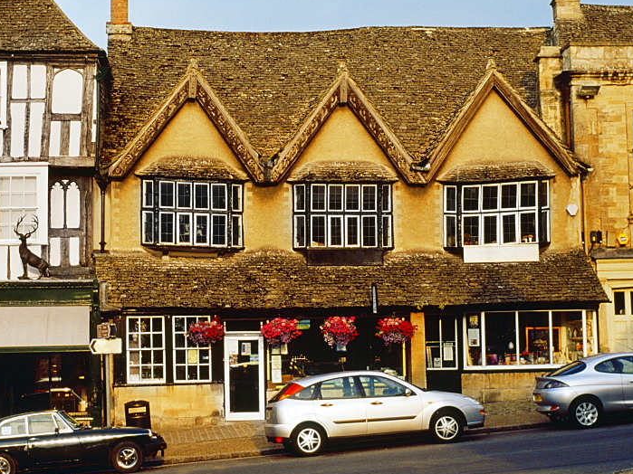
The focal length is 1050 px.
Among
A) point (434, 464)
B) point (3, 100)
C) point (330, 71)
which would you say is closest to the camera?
point (434, 464)

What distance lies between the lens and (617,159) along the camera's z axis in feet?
91.7

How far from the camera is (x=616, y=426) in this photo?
21.7 meters

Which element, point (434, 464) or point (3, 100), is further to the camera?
point (3, 100)

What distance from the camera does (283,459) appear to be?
1990 cm

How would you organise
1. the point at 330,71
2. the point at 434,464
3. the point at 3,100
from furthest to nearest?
the point at 330,71 → the point at 3,100 → the point at 434,464

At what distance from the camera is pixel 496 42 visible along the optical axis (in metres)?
31.8

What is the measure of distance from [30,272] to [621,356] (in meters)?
13.6

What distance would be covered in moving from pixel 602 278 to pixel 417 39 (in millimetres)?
9274

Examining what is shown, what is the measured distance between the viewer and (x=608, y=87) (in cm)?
2796

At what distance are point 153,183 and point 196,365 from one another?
475 cm

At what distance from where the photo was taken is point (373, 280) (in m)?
26.9

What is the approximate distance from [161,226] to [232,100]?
4.47 m

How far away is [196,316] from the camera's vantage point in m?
26.1

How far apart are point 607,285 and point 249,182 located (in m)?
9.67

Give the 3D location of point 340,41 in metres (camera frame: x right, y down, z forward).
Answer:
(0.71, -5.89, 31.53)

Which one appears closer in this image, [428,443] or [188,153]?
[428,443]

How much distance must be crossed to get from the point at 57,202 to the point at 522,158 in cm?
1204

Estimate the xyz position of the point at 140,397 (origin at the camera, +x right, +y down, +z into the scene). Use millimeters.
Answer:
(-4311, 3946, 25704)

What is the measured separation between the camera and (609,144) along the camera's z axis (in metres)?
28.0

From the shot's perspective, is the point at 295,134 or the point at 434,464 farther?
the point at 295,134

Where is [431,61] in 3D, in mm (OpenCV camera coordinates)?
(3360, -5152, 30830)

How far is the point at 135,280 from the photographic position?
2574cm
